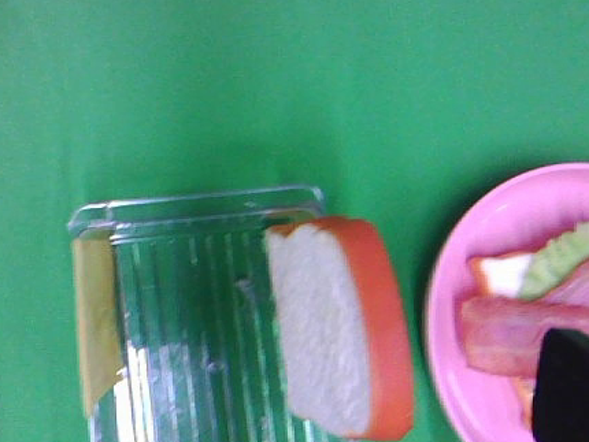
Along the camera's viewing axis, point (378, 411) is 274 millimetres out.
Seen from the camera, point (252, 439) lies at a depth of 394 millimetres.
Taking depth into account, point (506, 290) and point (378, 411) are 162 millimetres apart.
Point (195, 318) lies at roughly 395 millimetres from the camera.
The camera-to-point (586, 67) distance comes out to 458 millimetres.
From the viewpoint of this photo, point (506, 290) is 404 millimetres away.
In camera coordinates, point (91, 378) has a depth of 319 millimetres.
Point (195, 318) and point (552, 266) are 211 millimetres apart.
